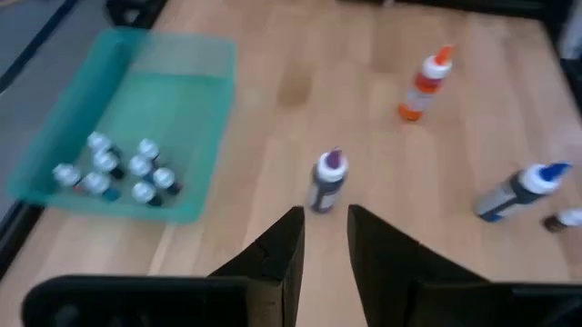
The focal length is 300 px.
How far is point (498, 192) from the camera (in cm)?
33.5
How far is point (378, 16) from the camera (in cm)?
55.8
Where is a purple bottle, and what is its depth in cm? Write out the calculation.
Location: (330, 168)
Edge pixels: (312, 174), (342, 184)
Size in pixels = sqrt((342 - 312)^2 + (184 - 174)^2) = 32 px
True size: about 3.2 cm
Distance = focal length * true size / size in pixels = 300 * 3.2 / 32 = 30.0 cm
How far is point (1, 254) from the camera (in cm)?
30.3
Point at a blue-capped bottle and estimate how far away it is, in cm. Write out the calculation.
Location: (534, 182)
Edge pixels: (514, 173), (530, 203)
Size in pixels = sqrt((530 - 514)^2 + (203 - 173)^2) = 34 px
True size: about 3.4 cm
Distance = focal length * true size / size in pixels = 300 * 3.4 / 34 = 30.0 cm
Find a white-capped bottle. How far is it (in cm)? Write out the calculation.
Location: (144, 193)
Edge pixels: (132, 189), (159, 196)
Size in pixels = sqrt((159 - 132)^2 + (196 - 189)^2) = 28 px
True size: about 3.0 cm
Distance = focal length * true size / size in pixels = 300 * 3.0 / 28 = 32.1 cm
